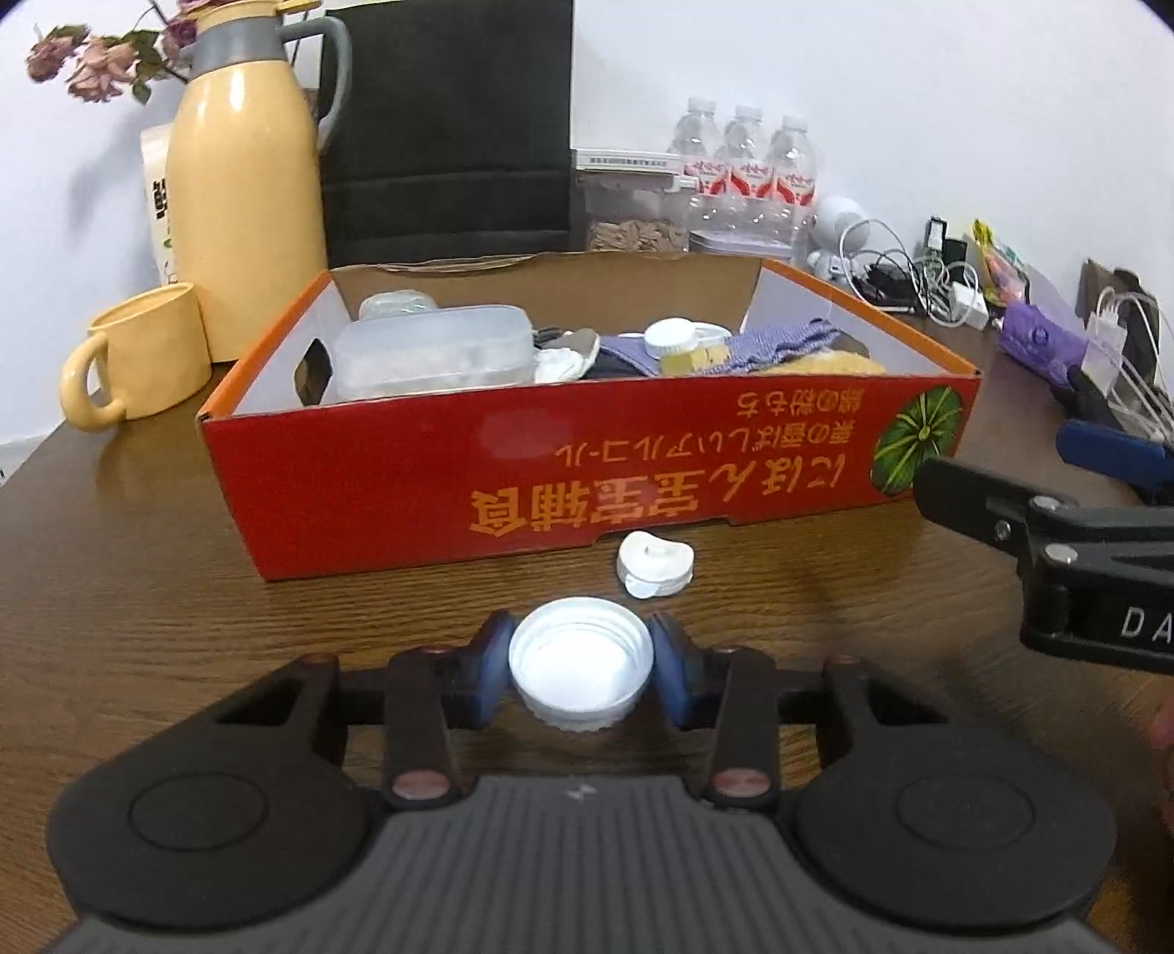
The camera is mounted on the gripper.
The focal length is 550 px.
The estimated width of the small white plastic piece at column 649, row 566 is 2.7 centimetres.
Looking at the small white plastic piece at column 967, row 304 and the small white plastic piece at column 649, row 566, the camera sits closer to the small white plastic piece at column 649, row 566.
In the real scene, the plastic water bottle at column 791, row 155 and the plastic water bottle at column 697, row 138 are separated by 12.4 centimetres, point to point.
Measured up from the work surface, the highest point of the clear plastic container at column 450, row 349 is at 8.5 centimetres.
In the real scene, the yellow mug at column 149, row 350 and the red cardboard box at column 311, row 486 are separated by 26.0 centimetres, point to point.
